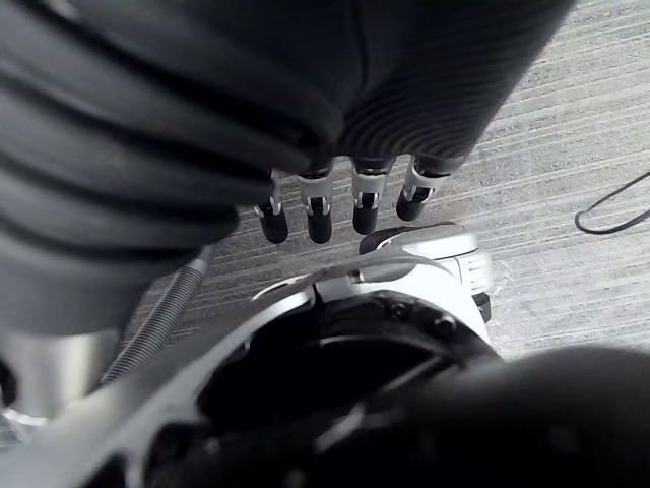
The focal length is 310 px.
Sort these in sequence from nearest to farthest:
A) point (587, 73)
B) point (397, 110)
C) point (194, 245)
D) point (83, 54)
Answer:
point (83, 54), point (194, 245), point (397, 110), point (587, 73)

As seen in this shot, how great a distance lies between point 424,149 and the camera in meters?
0.107

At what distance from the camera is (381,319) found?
12.7 cm

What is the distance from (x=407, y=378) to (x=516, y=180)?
1.911ft

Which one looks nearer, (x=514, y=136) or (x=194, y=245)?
(x=194, y=245)

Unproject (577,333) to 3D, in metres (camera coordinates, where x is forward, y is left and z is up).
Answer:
(0.566, -0.485, -0.144)

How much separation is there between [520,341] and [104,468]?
69.8 cm

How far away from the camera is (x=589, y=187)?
52.0cm

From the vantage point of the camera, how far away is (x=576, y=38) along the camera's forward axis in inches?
19.08

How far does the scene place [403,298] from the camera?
142 millimetres

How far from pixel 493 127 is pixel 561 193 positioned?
0.538 feet

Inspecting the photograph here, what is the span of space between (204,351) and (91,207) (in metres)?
0.039

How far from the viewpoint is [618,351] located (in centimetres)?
8.5

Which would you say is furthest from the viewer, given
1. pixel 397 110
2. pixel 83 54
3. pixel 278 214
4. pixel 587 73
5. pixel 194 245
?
pixel 587 73

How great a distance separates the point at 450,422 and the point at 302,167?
5.7cm

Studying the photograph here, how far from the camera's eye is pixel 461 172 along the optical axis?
551 millimetres

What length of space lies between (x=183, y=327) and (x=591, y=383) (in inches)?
29.81

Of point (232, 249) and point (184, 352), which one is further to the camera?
point (232, 249)

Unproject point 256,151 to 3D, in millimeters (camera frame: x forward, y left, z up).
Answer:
(51, 10, 17)

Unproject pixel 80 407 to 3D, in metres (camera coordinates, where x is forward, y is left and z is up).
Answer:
(0.055, 0.042, -0.027)

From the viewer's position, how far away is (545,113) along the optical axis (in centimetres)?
51.4

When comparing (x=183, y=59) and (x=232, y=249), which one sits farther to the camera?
(x=232, y=249)

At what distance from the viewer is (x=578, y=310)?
557 mm
